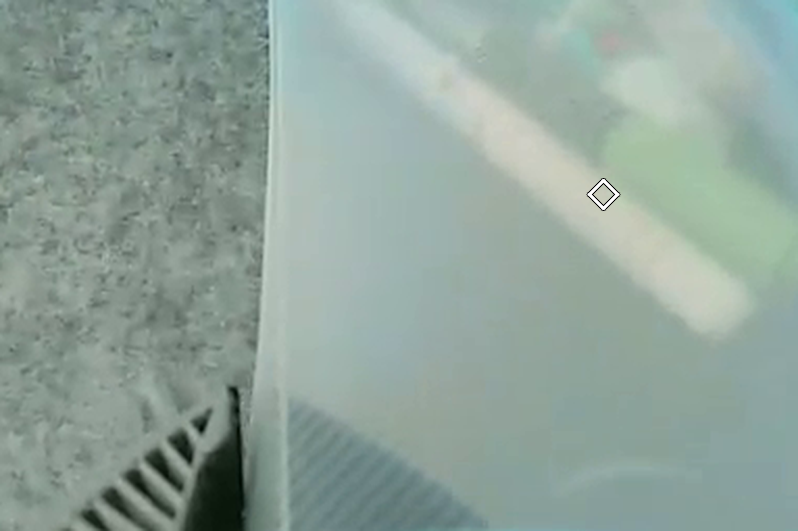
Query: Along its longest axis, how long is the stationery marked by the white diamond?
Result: 10.9 cm.
